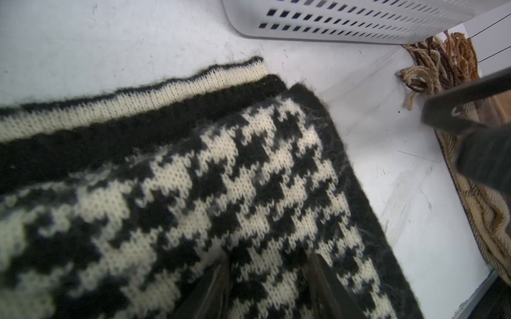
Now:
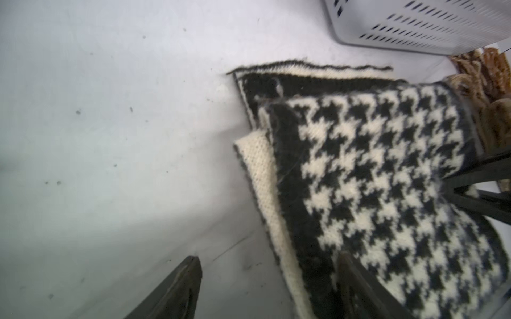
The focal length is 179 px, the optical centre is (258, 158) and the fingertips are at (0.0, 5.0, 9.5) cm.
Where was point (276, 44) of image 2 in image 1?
[127, 43]
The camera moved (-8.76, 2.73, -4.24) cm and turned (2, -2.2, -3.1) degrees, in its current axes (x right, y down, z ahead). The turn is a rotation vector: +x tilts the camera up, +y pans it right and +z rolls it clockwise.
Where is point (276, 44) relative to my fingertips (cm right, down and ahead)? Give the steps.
Same point in image 1: (127, 43)
Lens distortion: small
With the camera's turn undone = (127, 43) rotated by (-2, 2.2, 3.1) degrees = (146, 48)
Shift in x = 146 − 276 = -130 px
Pixels from centre = 146 − 258 = -112 px
Depth = (focal length × move right − pixels from centre × move ahead) / shift = (179 × (-8.76) − (-112) × (-4.24)) / (-130) = (-1568.04 − 474.88) / (-130) = -2042.92 / (-130) = 15.7 cm
Right of the camera ≈ 1.5 cm
Down from the camera ≈ -9.4 cm
Offset = (right, down, depth) − fingertips = (1.5, -9.4, 15.7) − (0.0, 5.0, 9.5) = (1.5, -14.4, 6.2) cm
If I closed now, would that point be between the fingertips? no
